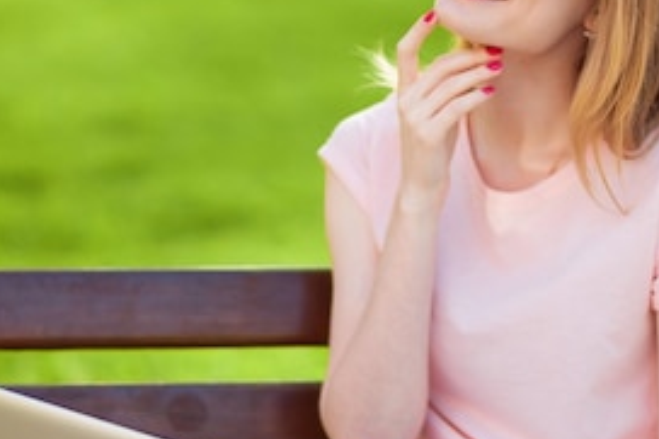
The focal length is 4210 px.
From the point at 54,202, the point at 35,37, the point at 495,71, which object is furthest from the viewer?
the point at 35,37

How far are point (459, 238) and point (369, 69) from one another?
9530mm

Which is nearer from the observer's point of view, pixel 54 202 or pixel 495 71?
pixel 495 71

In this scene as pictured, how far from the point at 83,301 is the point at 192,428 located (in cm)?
25

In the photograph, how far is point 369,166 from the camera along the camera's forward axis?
5564 mm

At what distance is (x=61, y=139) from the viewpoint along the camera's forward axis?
1398 centimetres

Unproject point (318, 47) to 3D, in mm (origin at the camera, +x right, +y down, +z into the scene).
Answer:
(-42, -656, 16062)

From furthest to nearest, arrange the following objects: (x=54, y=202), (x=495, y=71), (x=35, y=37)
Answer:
(x=35, y=37) > (x=54, y=202) > (x=495, y=71)

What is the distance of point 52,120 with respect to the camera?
1428cm

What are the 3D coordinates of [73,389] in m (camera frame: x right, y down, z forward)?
(-0.36, 0.24, 5.90)

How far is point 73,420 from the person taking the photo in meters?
4.32

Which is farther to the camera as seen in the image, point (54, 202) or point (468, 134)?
point (54, 202)

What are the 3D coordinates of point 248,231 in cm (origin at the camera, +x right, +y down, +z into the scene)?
(-25, 4, 1274)

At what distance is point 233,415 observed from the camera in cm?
592

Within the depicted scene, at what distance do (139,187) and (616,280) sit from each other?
8097mm

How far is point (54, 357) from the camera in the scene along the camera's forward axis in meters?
11.0

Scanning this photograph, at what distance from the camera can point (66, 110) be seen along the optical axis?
14.5 m

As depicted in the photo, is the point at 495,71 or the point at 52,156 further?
the point at 52,156

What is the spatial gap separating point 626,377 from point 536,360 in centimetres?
12

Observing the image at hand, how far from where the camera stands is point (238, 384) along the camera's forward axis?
6.03 metres

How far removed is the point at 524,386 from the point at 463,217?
31cm

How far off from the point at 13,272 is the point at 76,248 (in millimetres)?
6548

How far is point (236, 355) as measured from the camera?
37.8 feet
